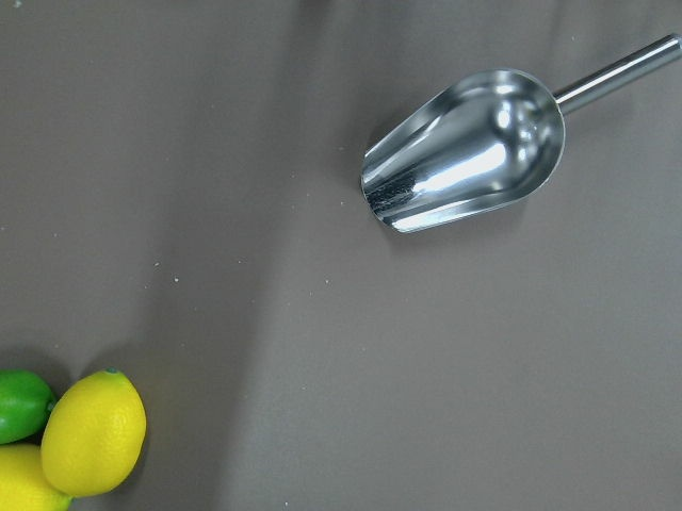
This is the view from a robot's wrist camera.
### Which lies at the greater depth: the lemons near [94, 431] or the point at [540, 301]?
The point at [540, 301]

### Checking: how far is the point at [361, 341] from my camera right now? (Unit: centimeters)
39.2 centimetres

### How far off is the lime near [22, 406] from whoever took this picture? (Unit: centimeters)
34.8 centimetres

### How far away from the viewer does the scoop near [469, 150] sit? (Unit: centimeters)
36.7 centimetres

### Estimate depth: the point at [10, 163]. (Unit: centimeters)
38.3 centimetres

